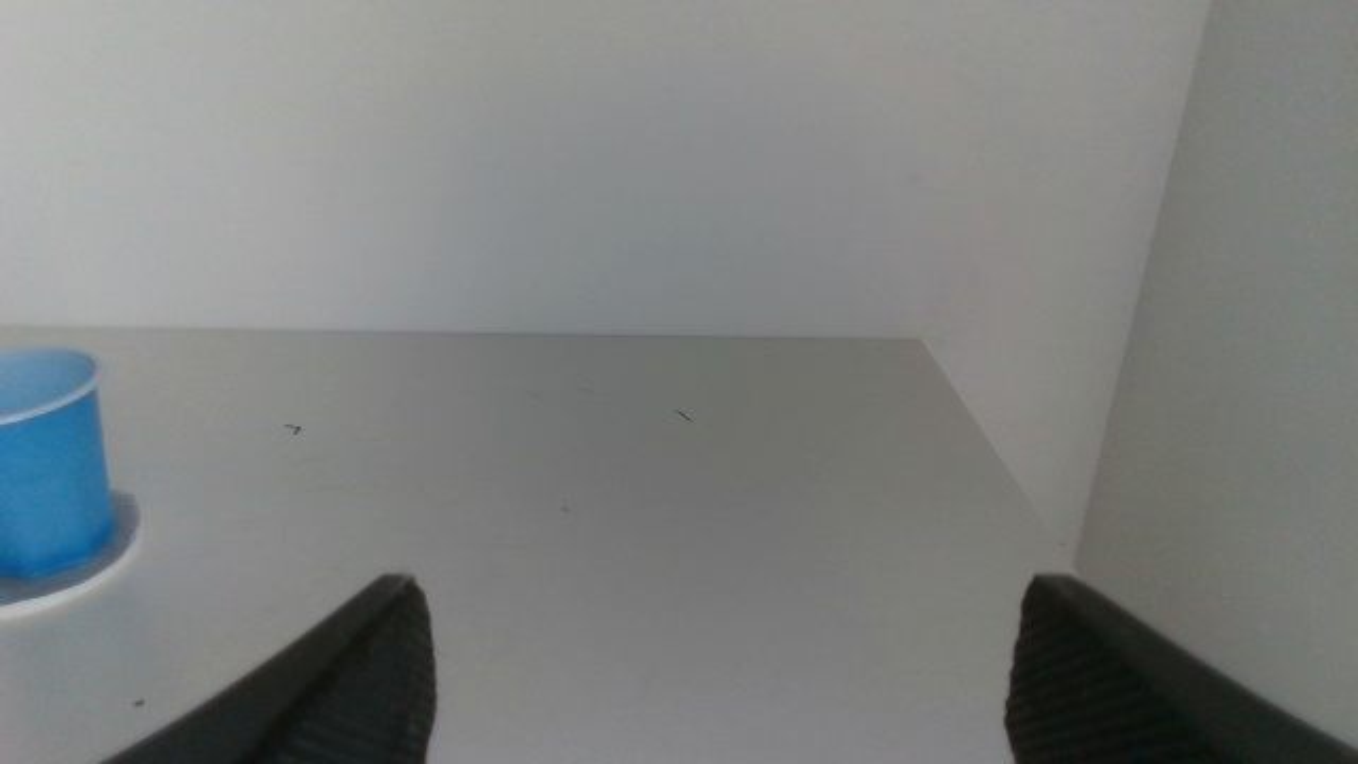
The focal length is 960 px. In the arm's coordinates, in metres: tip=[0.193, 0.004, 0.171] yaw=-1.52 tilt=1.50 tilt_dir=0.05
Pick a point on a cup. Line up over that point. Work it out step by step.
Cup: pixel (45, 459)
Where the gripper would land: below the picture
Error right in the picture ≈ -0.255 m
Error up in the picture ≈ 0.237 m
Picture right, in the arm's axes = (cos(yaw), sin(yaw)) = (cos(-1.52), sin(-1.52)) = (0.051, -0.999)
Picture up, in the arm's axes = (-sin(yaw), cos(yaw)) = (0.999, 0.051)
Move = error right × picture right + error up × picture up = -0.255 × (0.051, -0.999) + 0.237 × (0.999, 0.051) = (0.224, 0.267) m
Target = tip + move = (0.193, 0.004) + (0.224, 0.267) = (0.417, 0.271) m
Length of the move = √(0.224² + 0.267²) = 0.349 m
Lined up to begin with (within 0.02 m)? 0.349 ≥ 0.02, so no
